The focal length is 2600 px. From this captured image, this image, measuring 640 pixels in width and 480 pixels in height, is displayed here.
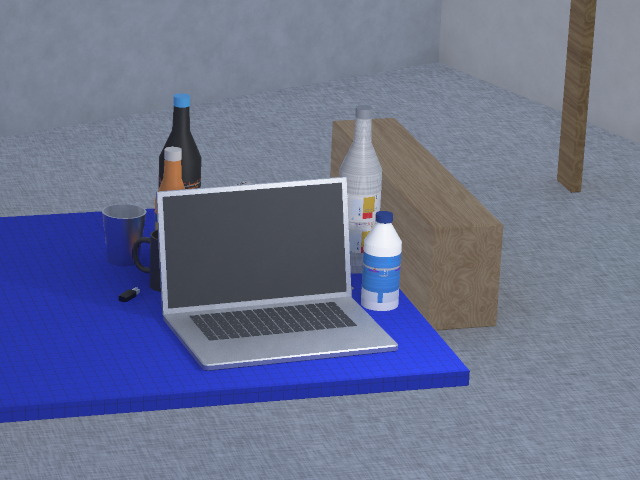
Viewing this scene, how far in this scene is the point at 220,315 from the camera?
4.421 m

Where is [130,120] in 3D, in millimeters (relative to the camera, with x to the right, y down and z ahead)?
(-578, -364, 7915)

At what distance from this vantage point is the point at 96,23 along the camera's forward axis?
7.790 meters

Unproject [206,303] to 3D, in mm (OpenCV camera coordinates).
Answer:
(-194, 109, 4442)

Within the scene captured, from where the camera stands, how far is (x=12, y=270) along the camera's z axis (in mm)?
4613

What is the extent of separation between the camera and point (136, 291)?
14.829 feet

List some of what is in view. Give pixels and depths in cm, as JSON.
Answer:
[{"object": "cup", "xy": [122, 231], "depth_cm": 462.3}]

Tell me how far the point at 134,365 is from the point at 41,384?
16.9cm

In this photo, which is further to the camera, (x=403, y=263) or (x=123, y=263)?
(x=403, y=263)

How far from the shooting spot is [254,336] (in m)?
4.343

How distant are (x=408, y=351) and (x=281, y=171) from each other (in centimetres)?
321.6

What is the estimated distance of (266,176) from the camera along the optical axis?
7.477m

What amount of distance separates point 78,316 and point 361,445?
1481 mm

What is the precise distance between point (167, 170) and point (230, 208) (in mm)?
179

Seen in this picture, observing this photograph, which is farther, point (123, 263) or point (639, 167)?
point (639, 167)

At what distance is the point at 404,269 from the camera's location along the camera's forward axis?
258.70 inches

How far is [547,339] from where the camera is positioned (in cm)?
640.8

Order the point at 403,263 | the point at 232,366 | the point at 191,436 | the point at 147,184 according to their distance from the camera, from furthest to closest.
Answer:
the point at 147,184
the point at 403,263
the point at 191,436
the point at 232,366
